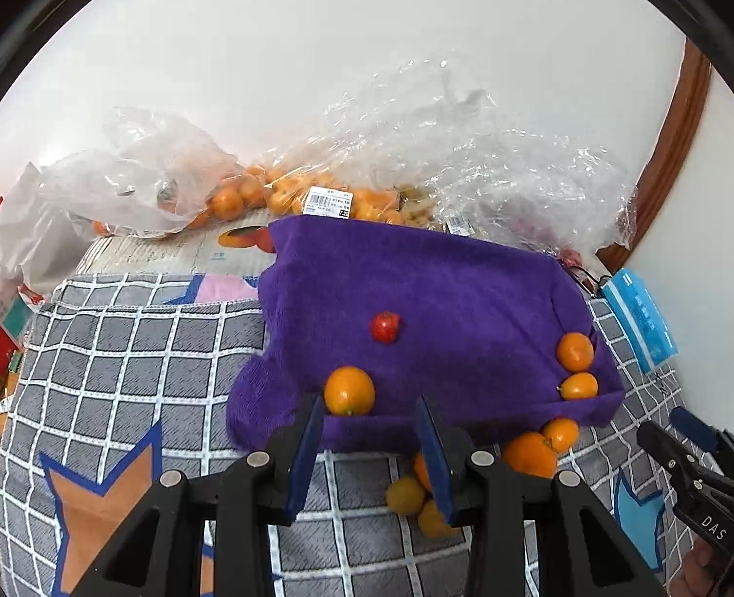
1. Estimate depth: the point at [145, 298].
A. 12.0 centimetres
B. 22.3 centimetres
B.
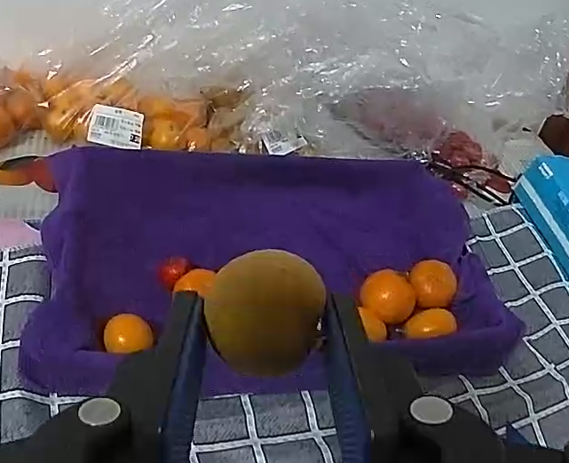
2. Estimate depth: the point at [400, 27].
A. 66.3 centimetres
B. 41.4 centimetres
B.
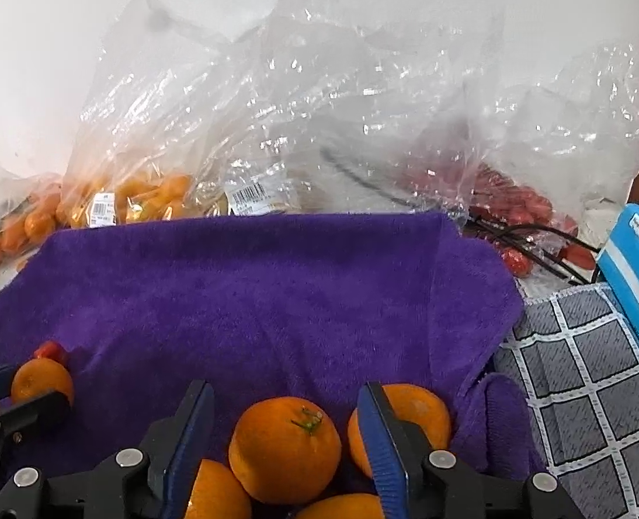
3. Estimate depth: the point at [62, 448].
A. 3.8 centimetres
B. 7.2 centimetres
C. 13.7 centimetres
C.
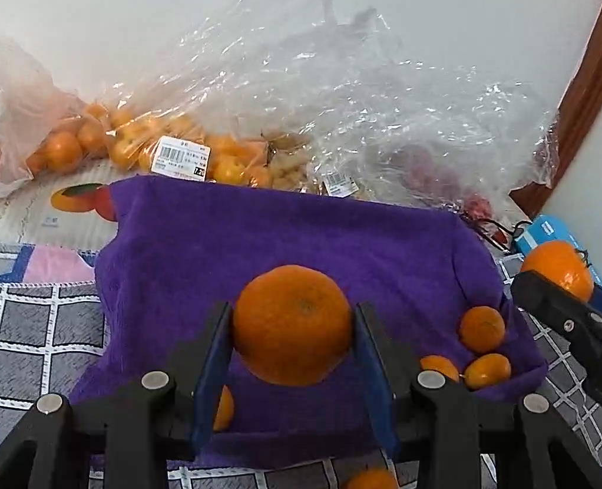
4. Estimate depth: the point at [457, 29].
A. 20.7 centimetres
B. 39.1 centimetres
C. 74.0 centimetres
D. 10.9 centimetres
B.
